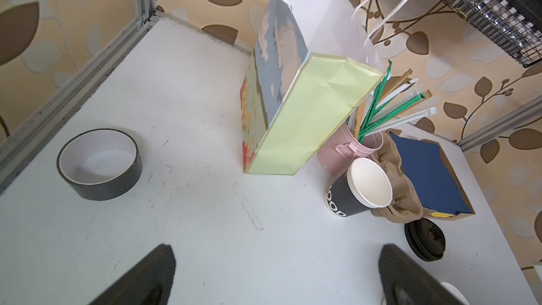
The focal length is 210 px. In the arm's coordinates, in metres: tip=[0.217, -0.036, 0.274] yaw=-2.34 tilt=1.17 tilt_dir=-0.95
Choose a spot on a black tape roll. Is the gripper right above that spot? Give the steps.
Black tape roll: pixel (99, 187)
Going straight down, the gripper lands at: (199, 296)
Gap right in the picture ≈ -0.154 m
Gap up in the picture ≈ 0.104 m
Picture right, in the arm's axes = (cos(yaw), sin(yaw)) = (cos(-2.34), sin(-2.34)) = (-0.696, -0.718)
Picture up, in the arm's axes = (-sin(yaw), cos(yaw)) = (0.718, -0.696)
Move = gap right × picture right + gap up × picture up = -0.154 × (-0.696, -0.718) + 0.104 × (0.718, -0.696) = (0.182, 0.038) m
New position = tip + move = (0.217, -0.036) + (0.182, 0.038) = (0.399, 0.002) m
Distance to move = √(0.182² + 0.038²) = 0.186 m
Lined up (within 0.02 m)? 0.186 ≥ 0.02, so no
